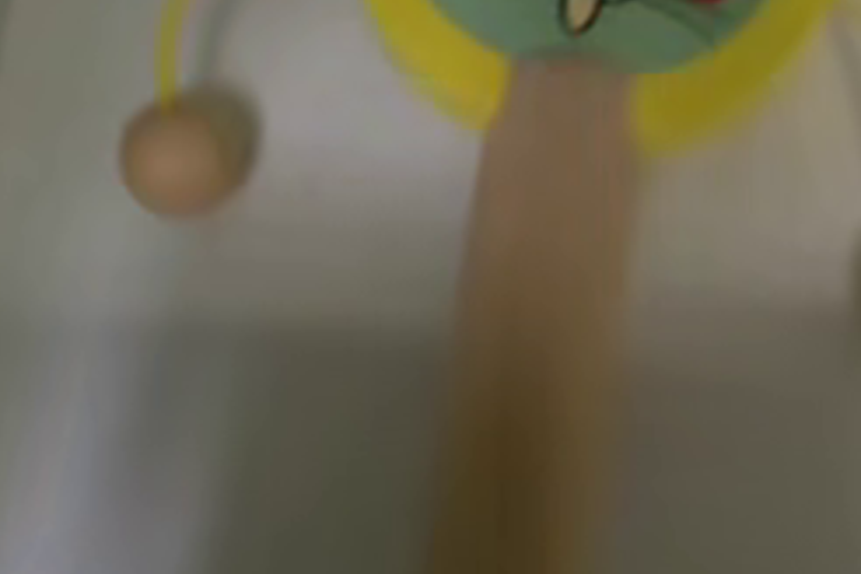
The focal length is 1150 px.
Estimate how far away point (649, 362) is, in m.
0.117
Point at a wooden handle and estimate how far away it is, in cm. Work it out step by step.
Pixel: (519, 432)
Opposite edges: (457, 388), (609, 408)
Span in pixels = √((609 - 457)² + (408 - 388)²) = 153 px
True span ≈ 1.5 cm
Distance = focal length × true span / span in pixels = 1150 × 1.5 / 153 = 11.3 cm
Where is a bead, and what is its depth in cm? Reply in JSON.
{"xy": [187, 155], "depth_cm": 11.6}
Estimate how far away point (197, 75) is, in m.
0.121
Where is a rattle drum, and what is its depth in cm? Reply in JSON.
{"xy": [565, 82], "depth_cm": 11.9}
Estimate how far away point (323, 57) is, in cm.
12.2
